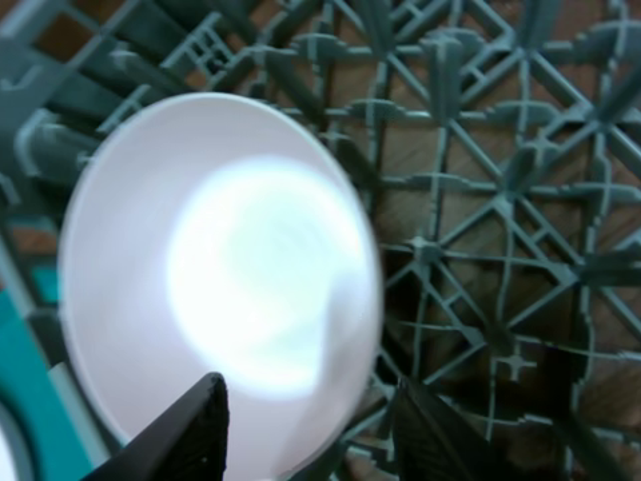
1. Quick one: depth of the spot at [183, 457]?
Roughly 65 mm
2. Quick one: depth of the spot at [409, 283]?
Roughly 235 mm
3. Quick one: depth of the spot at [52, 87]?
Roughly 251 mm
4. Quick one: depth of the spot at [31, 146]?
Roughly 262 mm
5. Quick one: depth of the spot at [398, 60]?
Roughly 240 mm
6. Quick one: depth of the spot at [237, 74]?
Roughly 268 mm
